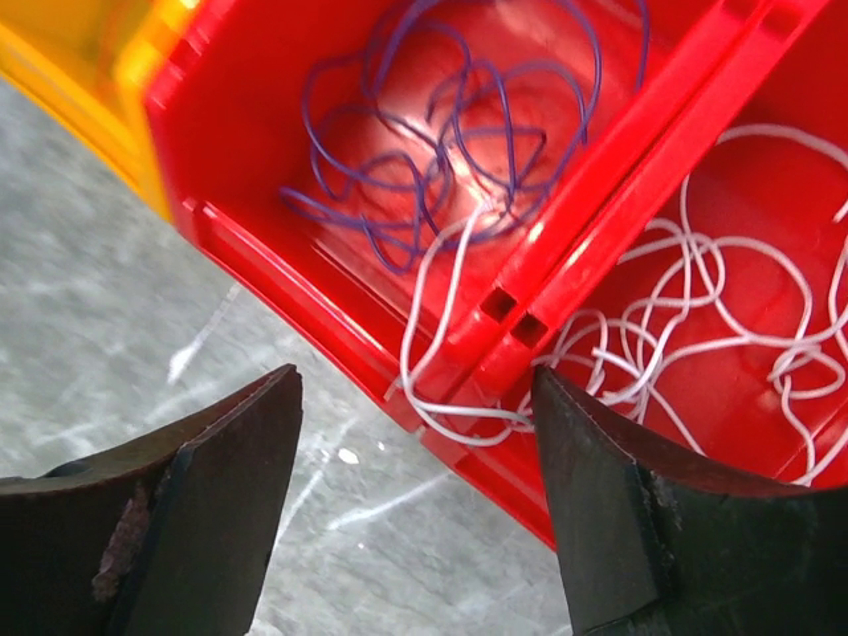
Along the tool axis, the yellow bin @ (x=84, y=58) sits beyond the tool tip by 142 mm.
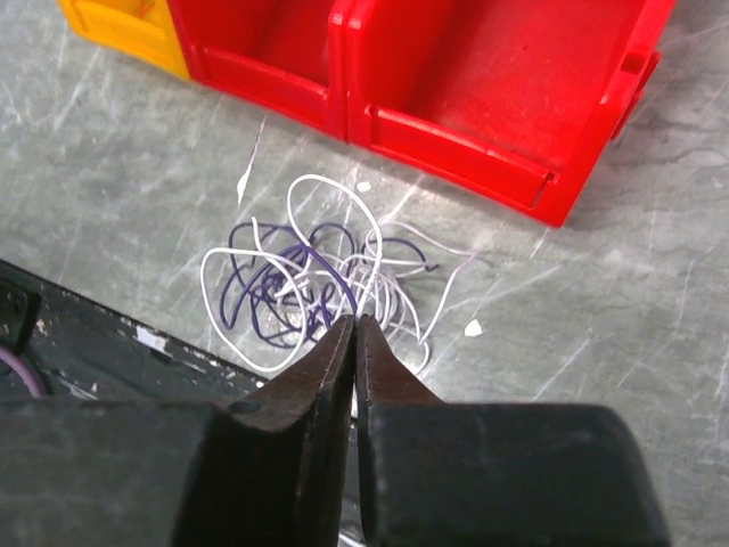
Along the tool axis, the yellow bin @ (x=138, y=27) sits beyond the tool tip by 219 mm.
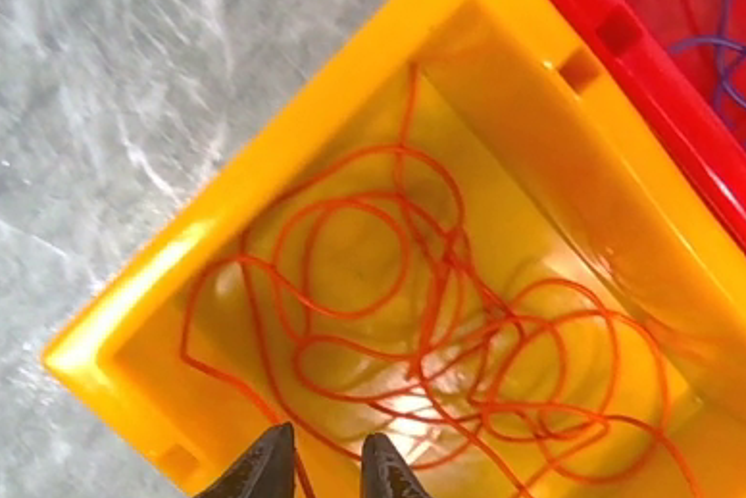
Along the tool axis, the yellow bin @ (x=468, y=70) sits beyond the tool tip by 85 mm.
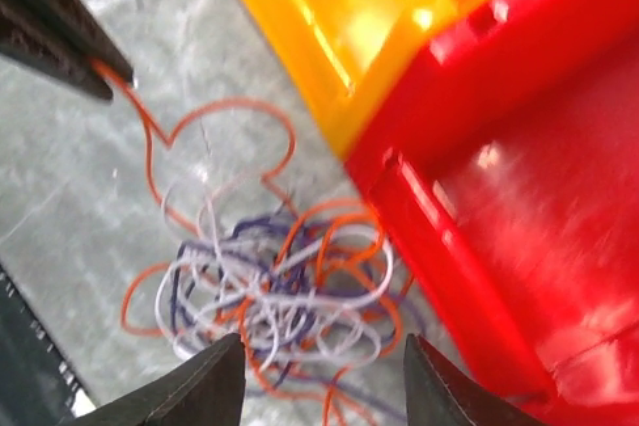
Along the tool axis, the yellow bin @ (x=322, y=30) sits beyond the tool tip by 105 mm.
